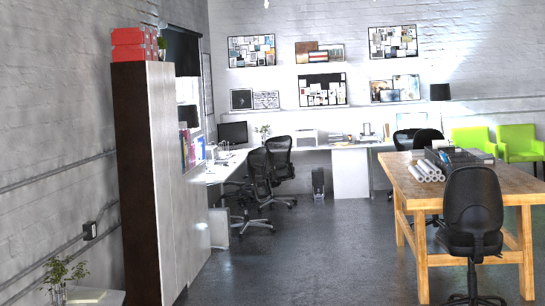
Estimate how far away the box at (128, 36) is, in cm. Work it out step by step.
Edges: (111, 36), (150, 35)
True size ≈ 31.0 cm
Size in the image = √((150 − 111)² + (36 − 35)²) = 39 px
Focal length ≈ 660 px
Depth = focal length × true size / size in the image = 660 × 31.0 / 39 = 524.6 cm
